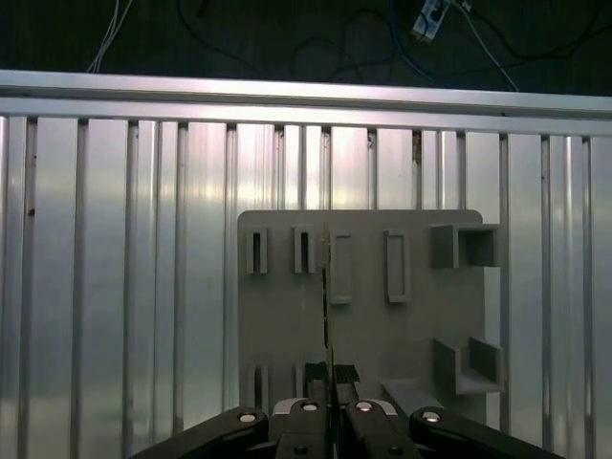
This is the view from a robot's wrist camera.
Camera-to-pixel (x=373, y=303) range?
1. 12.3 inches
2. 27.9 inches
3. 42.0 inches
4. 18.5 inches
1
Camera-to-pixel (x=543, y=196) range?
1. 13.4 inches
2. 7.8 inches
1
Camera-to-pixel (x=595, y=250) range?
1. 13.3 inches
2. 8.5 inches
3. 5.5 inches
1
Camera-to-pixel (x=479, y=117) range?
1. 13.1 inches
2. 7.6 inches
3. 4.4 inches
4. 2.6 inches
1
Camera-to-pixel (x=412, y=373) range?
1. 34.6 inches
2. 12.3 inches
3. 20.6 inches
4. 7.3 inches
2
